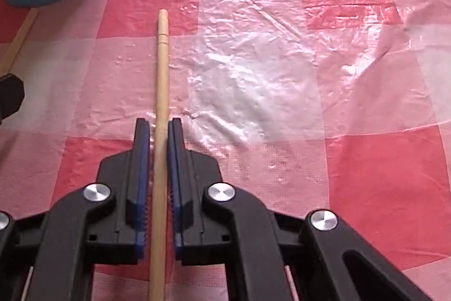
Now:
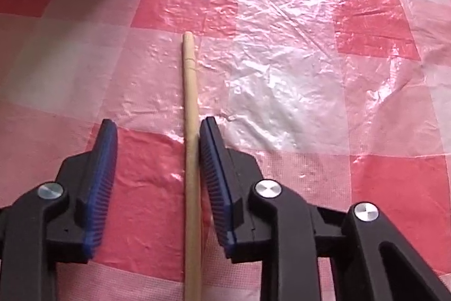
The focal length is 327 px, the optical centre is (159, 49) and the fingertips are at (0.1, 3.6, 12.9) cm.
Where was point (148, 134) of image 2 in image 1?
[116, 140]
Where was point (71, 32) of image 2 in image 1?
[44, 51]
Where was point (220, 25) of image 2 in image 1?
[182, 21]
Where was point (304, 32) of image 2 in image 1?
[269, 14]
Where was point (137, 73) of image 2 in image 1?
[104, 82]
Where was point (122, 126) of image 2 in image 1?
[91, 136]
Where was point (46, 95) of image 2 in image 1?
[26, 115]
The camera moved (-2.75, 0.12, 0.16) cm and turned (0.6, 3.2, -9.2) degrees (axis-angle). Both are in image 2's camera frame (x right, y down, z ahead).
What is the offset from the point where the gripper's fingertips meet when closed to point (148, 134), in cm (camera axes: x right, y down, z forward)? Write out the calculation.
Match in image 1: (116, 140)
Lens distortion: small
Corrected for the turn = (116, 140) rotated by (-0.6, -3.2, 9.2) degrees = (83, 135)
Parallax in x = 83 - 148 = -65 px
Pixels from centre = 83 - 159 = -76 px
Depth = (focal length · move right - pixels from centre · move ahead) / parallax = (327 · (-2.75) - (-76) · 0.16) / (-65) = (-899.25 - (-12.16)) / (-65) = -887.09 / (-65) = 13.6 cm
Right of the camera = (x - centre x) · depth / focal length = (148 - 159) · 13.6 / 327 = -0.5 cm
Down from the camera = (y - centre y) · depth / focal length = (134 - 49) · 13.6 / 327 = 3.5 cm
Offset = (right, down, depth) - fingertips = (-0.5, 3.5, 13.6) - (0.1, 3.6, 12.9) = (-0.6, -0.1, 0.7) cm
Is that point where the fingertips would close? maybe
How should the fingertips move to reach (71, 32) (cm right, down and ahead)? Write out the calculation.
Match in image 1: (44, 51)
Lens distortion: too large to triangulate
Estimated depth ≈ 17.2 cm
Right of the camera = (x - centre x) · depth / focal length = (71 - 159) · 17.2 / 327 = -4.6 cm
Down from the camera = (y - centre y) · depth / focal length = (32 - 49) · 17.2 / 327 = -0.9 cm
Offset = (right, down, depth) - fingertips = (-4.6, -0.9, 17.2) - (0.1, 3.6, 12.9) = (-4.7, -4.5, 4.3) cm
Is that point where the fingertips would close? no
